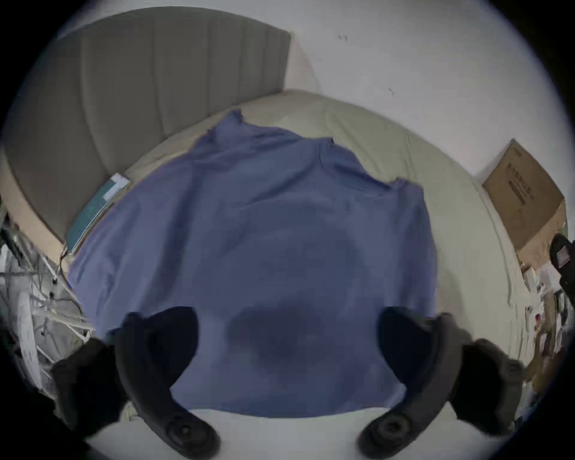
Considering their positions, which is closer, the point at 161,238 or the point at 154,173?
the point at 161,238

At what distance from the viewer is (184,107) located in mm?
276

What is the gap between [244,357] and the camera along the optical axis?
102mm

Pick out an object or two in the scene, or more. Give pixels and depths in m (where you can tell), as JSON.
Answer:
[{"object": "grey padded headboard", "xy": [140, 86]}, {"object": "olive-green bed sheet", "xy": [388, 134], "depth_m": 0.487}, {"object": "flat teal-screened phone", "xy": [96, 211]}, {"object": "blue short-sleeved cotton shirt", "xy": [265, 233], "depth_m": 0.170}]

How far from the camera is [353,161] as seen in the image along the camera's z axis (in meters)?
0.287

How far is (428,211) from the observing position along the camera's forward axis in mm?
250

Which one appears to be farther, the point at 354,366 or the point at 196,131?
the point at 196,131

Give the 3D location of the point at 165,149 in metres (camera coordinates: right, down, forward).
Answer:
(-0.230, -0.154, 0.244)

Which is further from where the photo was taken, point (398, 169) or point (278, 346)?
point (398, 169)

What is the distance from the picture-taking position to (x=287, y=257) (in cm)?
15.8

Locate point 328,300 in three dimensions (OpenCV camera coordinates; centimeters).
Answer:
(3.6, 6.1, 13.9)

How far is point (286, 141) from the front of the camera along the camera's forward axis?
0.961 feet

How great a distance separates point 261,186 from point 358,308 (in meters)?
0.175

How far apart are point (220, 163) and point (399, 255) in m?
0.275

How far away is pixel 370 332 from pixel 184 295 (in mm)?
164

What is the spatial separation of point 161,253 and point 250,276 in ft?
0.299

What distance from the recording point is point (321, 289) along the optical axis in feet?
0.473

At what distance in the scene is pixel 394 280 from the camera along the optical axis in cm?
15.9
